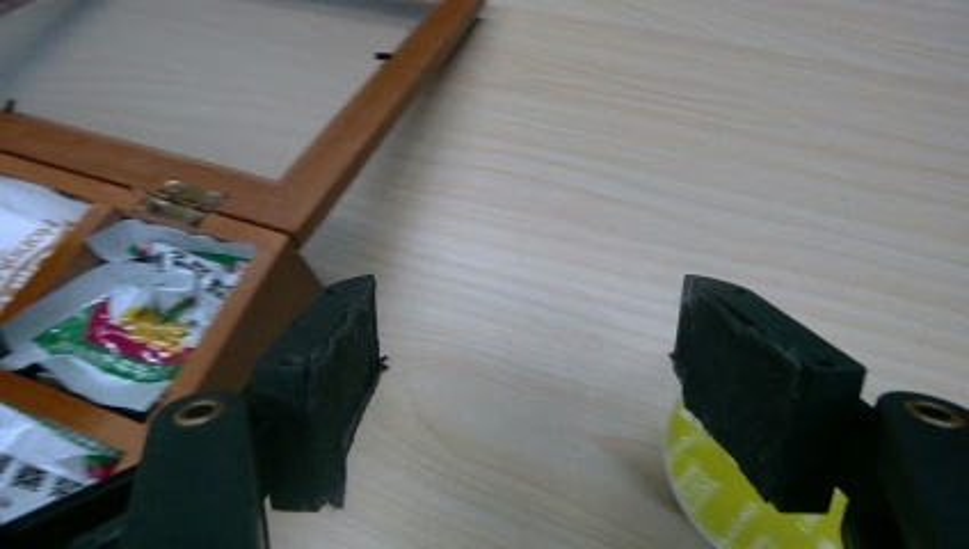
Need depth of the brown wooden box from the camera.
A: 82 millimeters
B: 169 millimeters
B
